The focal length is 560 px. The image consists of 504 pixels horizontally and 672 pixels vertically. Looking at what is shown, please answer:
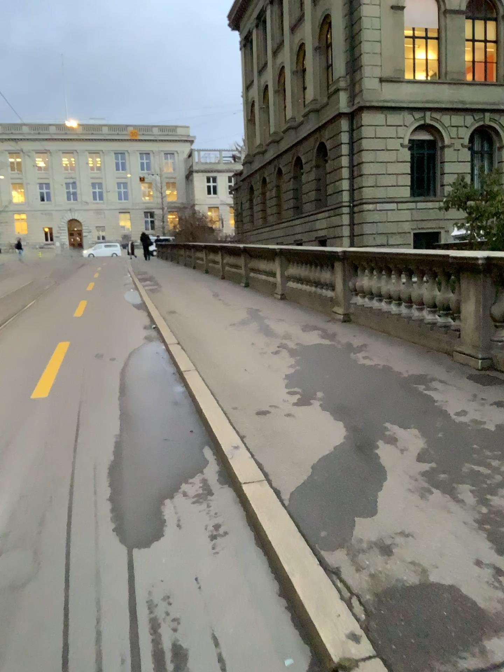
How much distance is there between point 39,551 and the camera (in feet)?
8.94

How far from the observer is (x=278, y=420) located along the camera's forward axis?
421 centimetres

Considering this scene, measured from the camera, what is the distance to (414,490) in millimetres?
2959

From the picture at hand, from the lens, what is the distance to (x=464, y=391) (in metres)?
4.60

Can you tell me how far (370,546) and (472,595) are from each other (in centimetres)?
48

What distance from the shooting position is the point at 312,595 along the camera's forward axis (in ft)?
7.18

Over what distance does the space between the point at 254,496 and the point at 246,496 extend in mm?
58

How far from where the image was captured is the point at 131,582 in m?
2.44

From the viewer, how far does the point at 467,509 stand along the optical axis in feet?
8.97

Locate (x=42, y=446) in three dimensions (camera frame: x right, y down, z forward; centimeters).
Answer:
(-154, 87, 412)

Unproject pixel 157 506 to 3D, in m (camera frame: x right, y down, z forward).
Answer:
(-0.52, 0.99, 3.12)

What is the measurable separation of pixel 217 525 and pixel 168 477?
69cm

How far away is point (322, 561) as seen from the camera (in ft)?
7.86

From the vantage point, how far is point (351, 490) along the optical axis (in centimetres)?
301

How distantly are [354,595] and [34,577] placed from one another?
1.42 meters

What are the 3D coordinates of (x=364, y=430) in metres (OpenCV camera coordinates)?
(0.79, 0.71, 3.88)
